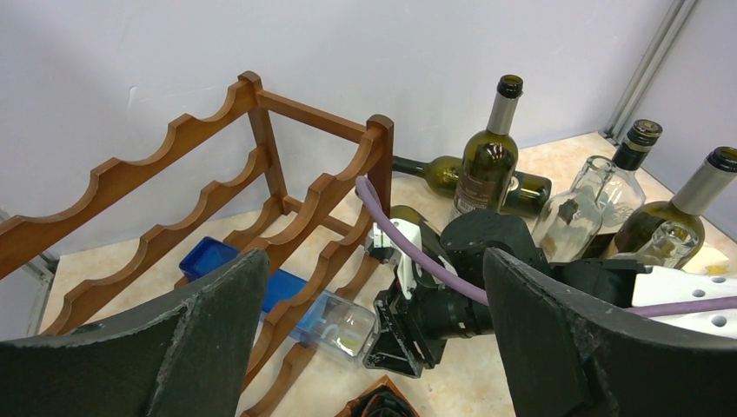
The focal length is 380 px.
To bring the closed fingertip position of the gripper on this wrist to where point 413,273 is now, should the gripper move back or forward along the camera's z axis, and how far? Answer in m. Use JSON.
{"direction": "forward", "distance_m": 0.238}

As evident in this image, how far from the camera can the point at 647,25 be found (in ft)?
2.36

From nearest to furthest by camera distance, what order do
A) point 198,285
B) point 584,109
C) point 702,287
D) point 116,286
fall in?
point 198,285
point 702,287
point 116,286
point 584,109

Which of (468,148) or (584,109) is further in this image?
(584,109)

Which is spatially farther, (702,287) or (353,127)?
(353,127)

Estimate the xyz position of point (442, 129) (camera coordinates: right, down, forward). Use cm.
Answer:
(13.5, -15.7, 74.1)

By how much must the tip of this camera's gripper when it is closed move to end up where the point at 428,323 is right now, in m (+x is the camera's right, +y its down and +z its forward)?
(0.054, 0.096, 0.228)

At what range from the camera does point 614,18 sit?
68.5 cm

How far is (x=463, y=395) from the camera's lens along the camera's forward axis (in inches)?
18.83

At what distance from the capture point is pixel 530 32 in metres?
0.65

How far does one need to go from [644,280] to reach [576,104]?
2.122 ft

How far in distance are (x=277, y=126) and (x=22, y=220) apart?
0.36 meters

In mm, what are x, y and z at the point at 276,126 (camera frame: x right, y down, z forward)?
(-162, -136, 622)

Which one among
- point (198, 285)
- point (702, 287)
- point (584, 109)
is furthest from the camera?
point (584, 109)

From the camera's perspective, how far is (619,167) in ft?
1.43

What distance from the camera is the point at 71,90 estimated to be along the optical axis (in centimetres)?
48.5

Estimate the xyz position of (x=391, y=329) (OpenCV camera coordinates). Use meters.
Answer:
(0.017, 0.124, 0.385)

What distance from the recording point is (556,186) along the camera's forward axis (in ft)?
2.44

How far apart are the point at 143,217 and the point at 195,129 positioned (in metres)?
0.29

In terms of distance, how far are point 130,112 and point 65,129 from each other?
8.7 centimetres

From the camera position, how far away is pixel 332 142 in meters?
0.68

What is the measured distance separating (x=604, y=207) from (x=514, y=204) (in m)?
0.21

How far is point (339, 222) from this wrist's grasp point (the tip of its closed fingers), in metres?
0.48

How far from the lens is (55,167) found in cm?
54.3

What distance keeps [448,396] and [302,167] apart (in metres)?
0.45

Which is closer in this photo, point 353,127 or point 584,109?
point 353,127

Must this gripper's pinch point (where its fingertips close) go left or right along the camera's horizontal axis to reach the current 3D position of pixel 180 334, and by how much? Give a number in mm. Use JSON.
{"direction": "left", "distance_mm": 43}
